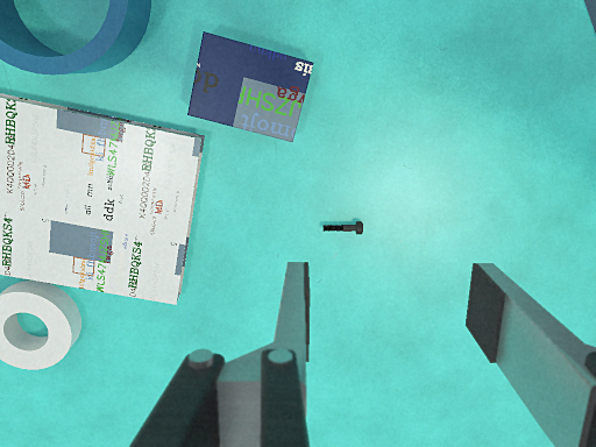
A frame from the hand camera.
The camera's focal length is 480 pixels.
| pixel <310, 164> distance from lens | 33.8 centimeters |
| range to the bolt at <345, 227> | 34.7 centimeters |
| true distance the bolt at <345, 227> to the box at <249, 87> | 11.9 centimeters |
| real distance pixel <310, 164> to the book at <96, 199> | 14.7 centimeters |
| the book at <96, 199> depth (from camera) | 32.4 centimeters |
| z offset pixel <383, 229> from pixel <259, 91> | 6.0 centimeters |
